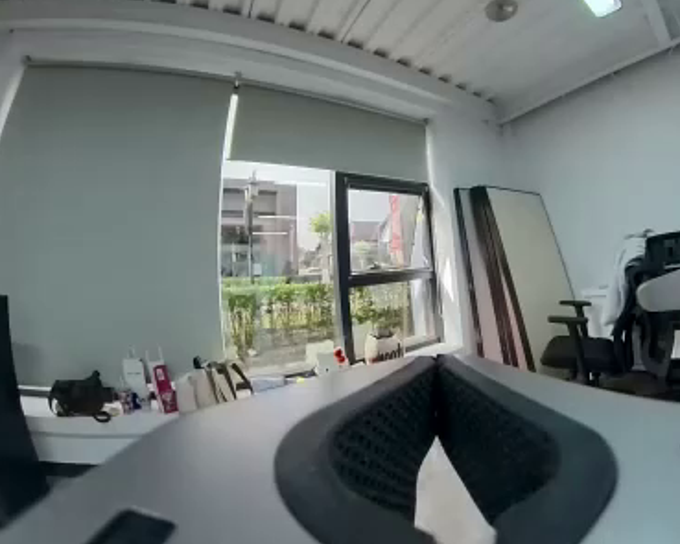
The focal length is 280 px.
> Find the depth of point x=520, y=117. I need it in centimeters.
238.3 centimeters
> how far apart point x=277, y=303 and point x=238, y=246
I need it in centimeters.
48.4 centimeters
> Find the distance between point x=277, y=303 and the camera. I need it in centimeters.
213.5 centimeters
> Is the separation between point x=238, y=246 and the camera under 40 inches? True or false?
false
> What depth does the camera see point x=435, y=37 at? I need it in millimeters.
1675 millimeters
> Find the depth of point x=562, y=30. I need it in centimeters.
124.4 centimeters
